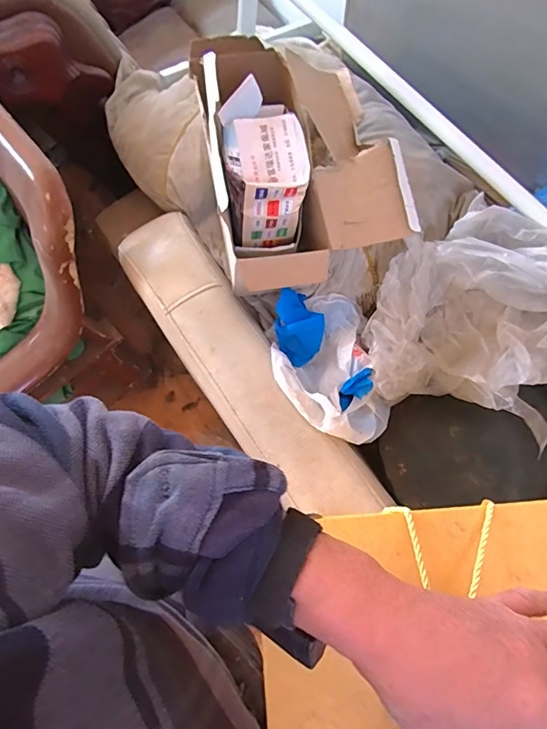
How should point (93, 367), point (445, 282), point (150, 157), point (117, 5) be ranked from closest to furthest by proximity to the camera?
1. point (445, 282)
2. point (150, 157)
3. point (93, 367)
4. point (117, 5)

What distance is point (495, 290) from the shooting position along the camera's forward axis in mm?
703

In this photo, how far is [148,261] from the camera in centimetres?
81.4

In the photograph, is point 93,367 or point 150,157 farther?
point 93,367

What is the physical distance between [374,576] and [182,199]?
82.7cm

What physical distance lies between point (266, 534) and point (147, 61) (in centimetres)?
170.7

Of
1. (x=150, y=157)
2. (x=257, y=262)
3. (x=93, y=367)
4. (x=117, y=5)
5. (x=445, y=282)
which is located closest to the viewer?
(x=257, y=262)

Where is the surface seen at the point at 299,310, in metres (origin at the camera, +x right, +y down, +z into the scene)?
(0.045, -0.094, 0.775)

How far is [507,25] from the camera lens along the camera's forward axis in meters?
0.807

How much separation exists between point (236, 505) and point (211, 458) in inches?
1.20

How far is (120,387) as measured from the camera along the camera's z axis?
1.270 metres

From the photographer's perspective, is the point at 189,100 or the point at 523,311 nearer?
the point at 523,311

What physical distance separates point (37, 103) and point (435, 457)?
1098 millimetres

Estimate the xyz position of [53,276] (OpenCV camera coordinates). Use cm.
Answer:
(-39.9, -15.9, 80.8)

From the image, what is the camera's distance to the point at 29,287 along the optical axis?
96.3cm

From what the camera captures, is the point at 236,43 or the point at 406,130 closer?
the point at 236,43

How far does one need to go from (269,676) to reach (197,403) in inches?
43.44

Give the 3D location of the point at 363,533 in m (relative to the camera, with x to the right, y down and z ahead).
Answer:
(0.084, 0.159, 0.418)

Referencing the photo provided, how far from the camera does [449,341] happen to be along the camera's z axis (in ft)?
2.578

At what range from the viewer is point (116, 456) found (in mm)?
266

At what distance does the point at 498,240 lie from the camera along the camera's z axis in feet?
2.397

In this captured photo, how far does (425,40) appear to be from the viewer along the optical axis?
862 mm

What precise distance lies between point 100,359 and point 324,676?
36.55 inches
